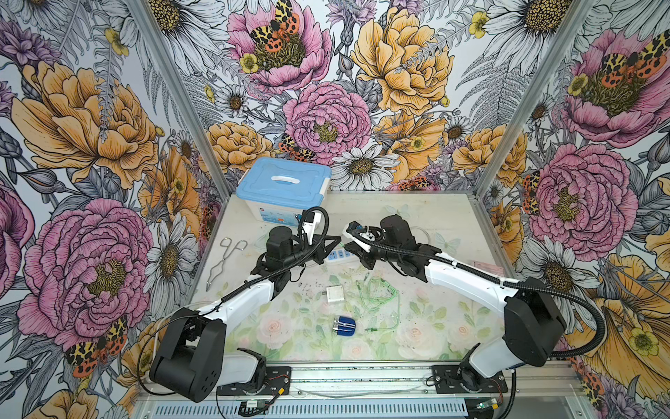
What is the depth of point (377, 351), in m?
0.809
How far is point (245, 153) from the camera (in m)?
1.116
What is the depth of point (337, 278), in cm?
96.9
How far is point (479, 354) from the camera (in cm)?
61.9
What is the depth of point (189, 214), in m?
0.982
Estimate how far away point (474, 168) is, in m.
1.185
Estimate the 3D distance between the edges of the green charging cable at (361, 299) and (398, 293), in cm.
13.0
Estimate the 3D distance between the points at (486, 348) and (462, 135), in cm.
78.9
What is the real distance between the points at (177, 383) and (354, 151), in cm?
93.5
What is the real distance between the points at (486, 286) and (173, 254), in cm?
92.1
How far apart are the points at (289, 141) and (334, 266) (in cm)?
53.6
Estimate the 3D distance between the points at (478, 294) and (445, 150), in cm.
75.6
